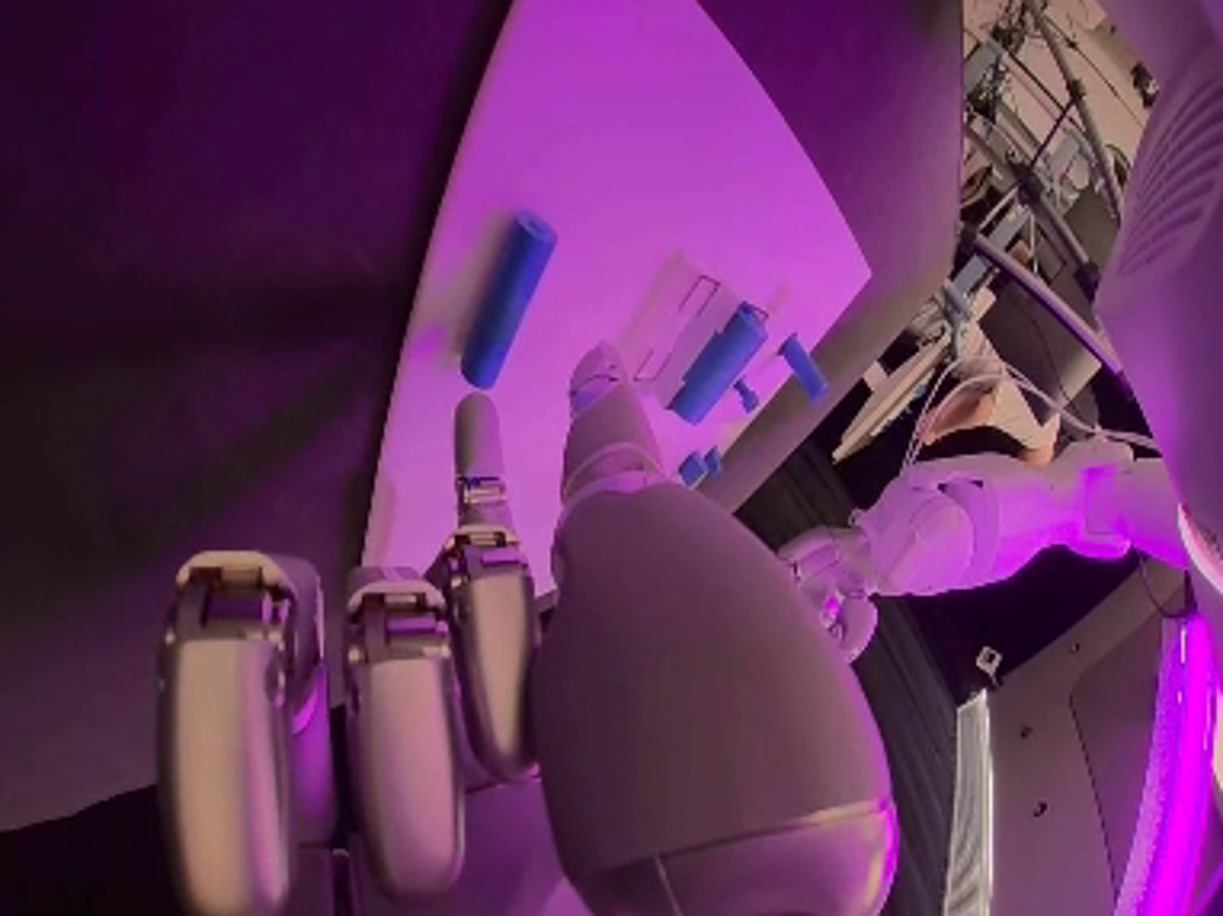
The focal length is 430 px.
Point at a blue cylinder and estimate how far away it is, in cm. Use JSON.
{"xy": [510, 296], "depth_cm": 12.0}
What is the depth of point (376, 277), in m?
0.111
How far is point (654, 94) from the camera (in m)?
0.107
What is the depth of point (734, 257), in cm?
19.1
